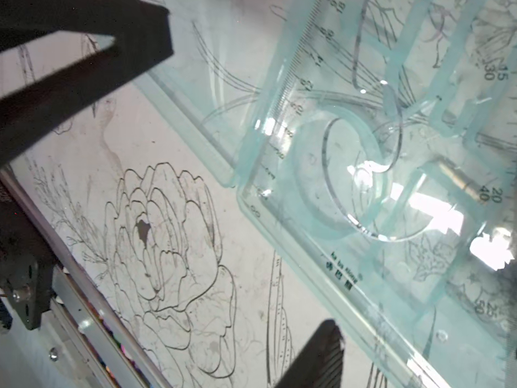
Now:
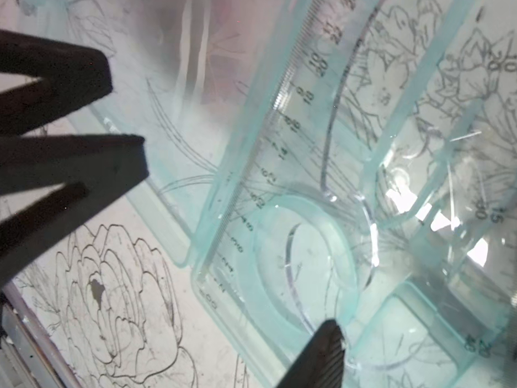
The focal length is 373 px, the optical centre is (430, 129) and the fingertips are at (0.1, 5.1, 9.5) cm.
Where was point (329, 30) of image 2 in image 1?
out of view
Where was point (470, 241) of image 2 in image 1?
[481, 102]
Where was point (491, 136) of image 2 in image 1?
[488, 4]
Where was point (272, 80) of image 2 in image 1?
out of view
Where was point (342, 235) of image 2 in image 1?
[370, 122]
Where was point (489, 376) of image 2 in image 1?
[502, 218]
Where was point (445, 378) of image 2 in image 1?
[461, 230]
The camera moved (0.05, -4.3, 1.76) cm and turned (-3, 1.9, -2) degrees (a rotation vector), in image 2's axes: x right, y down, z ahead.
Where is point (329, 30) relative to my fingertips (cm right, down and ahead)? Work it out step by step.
Match in image 1: out of view, so can't triangulate
Depth by eye ≈ 11.6 cm
Right of the camera ≈ -3.1 cm
Down from the camera ≈ -2.9 cm
From the fingertips = (right, down, depth) - fingertips = (-3.1, -2.9, 11.6) - (0.1, 5.1, 9.5) = (-3.2, -8.0, 2.1) cm
Would closing now pinch that exact spot? no
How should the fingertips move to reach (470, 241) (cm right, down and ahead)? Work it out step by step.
Match in image 1: (481, 102)
Lens distortion: small
Corrected for the turn = (481, 102) rotated by (3, -1.9, 2) degrees = (470, 84)
Parallax in y = 84 - 241 = -157 px
Pixels from centre = 84 - 129 = -45 px
Depth = (focal length · move down - pixels from centre · move ahead) / parallax = (373 · (-4.3) - (-45) · 1.76) / (-157) = (-1603.9 - (-79.2)) / (-157) = -1524.7 / (-157) = 9.7 cm
Right of the camera ≈ 1.1 cm
Down from the camera ≈ 2.7 cm
From the fingertips = (right, down, depth) - fingertips = (1.1, 2.7, 9.7) - (0.1, 5.1, 9.5) = (1.0, -2.4, 0.2) cm
Would closing now pinch that exact spot? no
